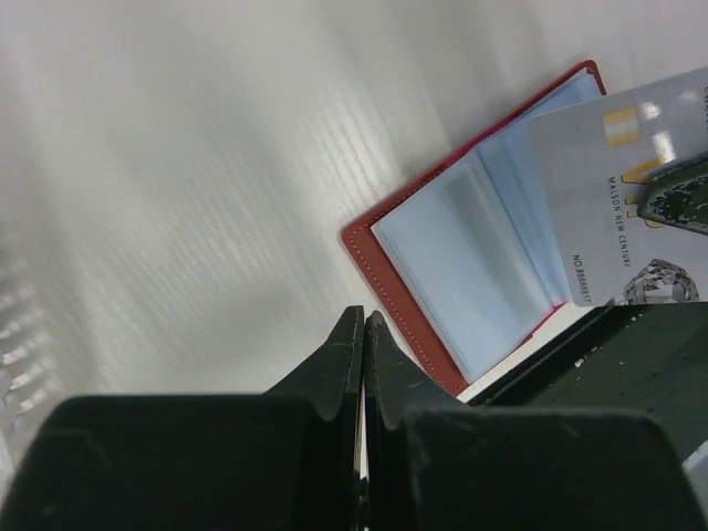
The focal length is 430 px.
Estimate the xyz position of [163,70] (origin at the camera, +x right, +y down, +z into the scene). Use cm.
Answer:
(-7.2, -7.2, 15.8)

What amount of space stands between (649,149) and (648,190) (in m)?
0.013

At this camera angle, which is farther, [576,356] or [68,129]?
[576,356]

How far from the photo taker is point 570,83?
21.6cm

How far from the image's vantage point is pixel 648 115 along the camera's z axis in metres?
0.129

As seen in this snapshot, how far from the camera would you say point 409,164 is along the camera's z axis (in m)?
0.195

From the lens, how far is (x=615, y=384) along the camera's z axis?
25.7cm

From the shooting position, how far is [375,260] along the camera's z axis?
19.5 cm

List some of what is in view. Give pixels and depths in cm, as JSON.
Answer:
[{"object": "grey credit card", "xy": [620, 211], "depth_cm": 14.8}]

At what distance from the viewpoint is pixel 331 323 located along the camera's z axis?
0.194 metres

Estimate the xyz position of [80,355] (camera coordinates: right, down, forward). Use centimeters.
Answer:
(-10.6, 3.4, 16.2)

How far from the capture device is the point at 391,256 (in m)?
0.192

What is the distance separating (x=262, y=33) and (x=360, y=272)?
0.104 m

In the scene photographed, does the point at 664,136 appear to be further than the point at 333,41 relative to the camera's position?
No

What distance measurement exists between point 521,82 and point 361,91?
0.083 metres

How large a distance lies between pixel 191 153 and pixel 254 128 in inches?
1.03

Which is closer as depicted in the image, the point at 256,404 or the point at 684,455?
the point at 256,404

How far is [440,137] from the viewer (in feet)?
0.650
